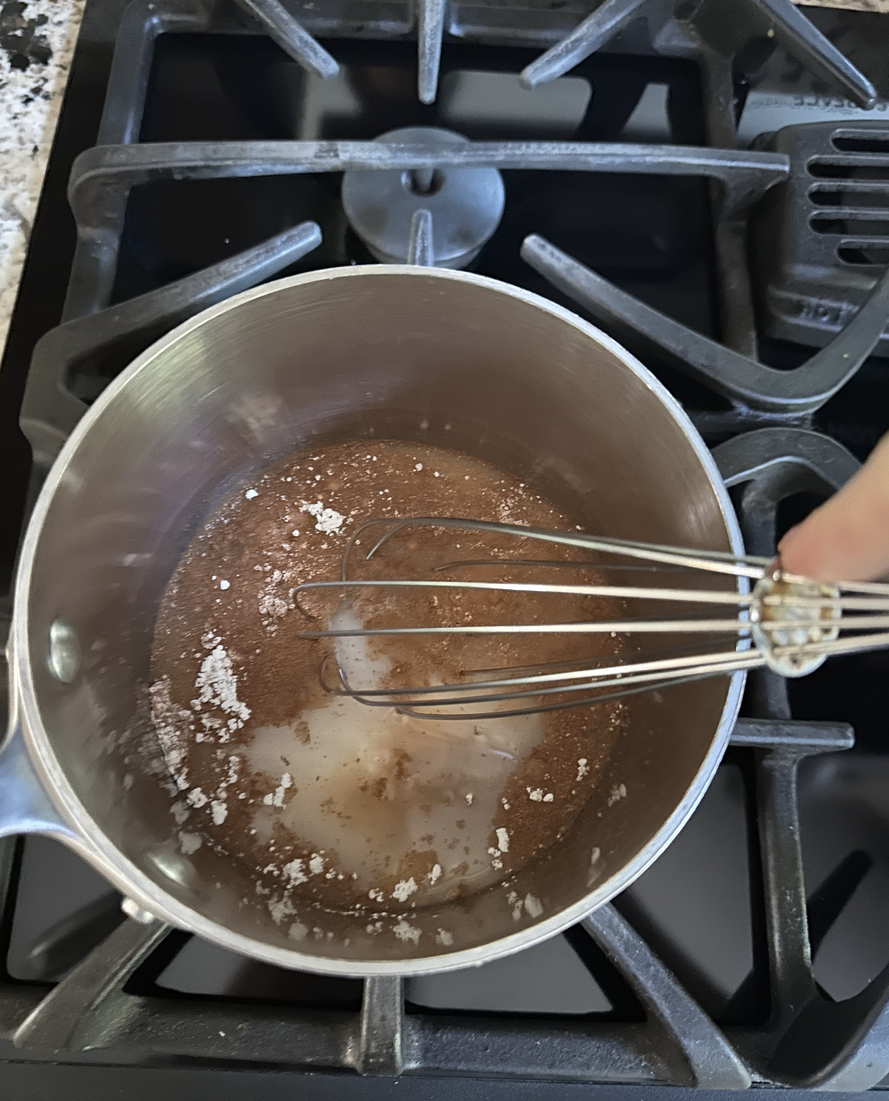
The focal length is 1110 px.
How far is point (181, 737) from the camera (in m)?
0.407
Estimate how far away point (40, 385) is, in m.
0.362
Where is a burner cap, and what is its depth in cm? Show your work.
Location: (428, 192)
Opposite edges: (343, 201), (502, 206)
Size in pixels = √((502 - 343)² + (206 - 201)²) = 159 px
Physical size ≈ 5.7 cm
Distance from the camera = focal length · physical size / size in pixels = 1110 · 5.7 / 159 = 39.8 cm
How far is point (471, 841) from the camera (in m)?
0.401
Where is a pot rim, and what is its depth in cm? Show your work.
Location: (168, 903)
Opposite edges: (97, 870), (664, 391)
Size in pixels = √((664 - 97)² + (870 - 391)²) = 742 px
Physical size ≈ 20.5 cm
Distance from the camera = focal length · physical size / size in pixels = 1110 · 20.5 / 742 = 30.7 cm
